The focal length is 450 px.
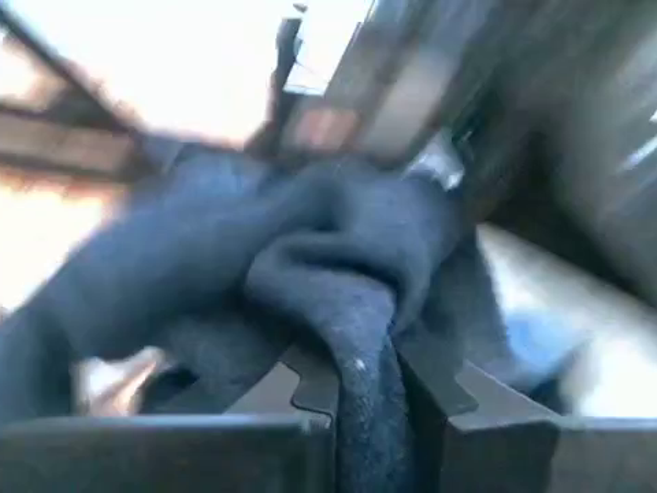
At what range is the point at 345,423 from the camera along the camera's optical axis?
0.229 ft

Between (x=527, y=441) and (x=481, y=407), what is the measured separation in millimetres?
21

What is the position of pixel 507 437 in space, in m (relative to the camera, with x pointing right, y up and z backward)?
(0.017, -0.019, -0.044)

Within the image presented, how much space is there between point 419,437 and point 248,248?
0.058m

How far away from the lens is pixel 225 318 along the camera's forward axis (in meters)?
0.108

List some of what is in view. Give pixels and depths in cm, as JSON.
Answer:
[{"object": "dark navy garment", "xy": [323, 260], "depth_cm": 9.9}]

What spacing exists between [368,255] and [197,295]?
44mm

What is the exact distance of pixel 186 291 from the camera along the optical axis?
4.25 inches

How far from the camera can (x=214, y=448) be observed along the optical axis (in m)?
0.035

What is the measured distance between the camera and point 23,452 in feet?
0.113

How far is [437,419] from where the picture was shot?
0.061 meters

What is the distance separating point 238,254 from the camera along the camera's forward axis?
10.6 cm

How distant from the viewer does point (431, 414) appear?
63 mm

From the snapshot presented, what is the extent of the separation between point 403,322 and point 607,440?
57 mm

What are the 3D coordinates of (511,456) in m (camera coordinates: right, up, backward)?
(0.017, -0.020, -0.043)
